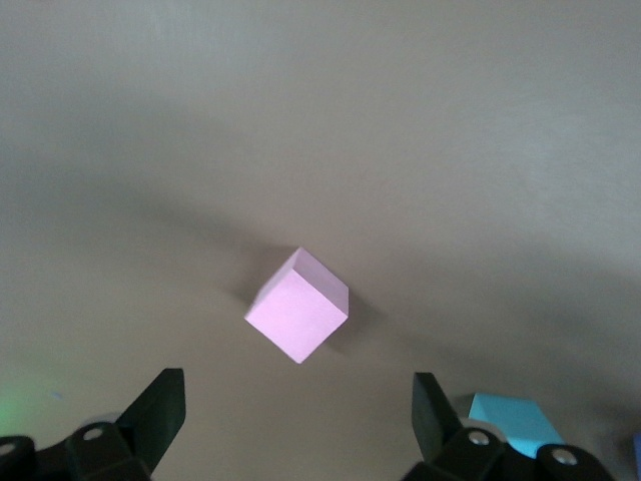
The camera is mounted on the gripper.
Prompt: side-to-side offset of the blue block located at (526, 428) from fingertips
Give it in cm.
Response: Close to 18.6 cm right.

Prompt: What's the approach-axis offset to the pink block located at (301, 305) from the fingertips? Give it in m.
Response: 0.142 m from the fingertips.

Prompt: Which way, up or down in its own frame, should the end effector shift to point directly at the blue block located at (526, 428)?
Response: Go down.

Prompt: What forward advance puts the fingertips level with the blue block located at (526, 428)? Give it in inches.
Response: Around 6.4 in to go.

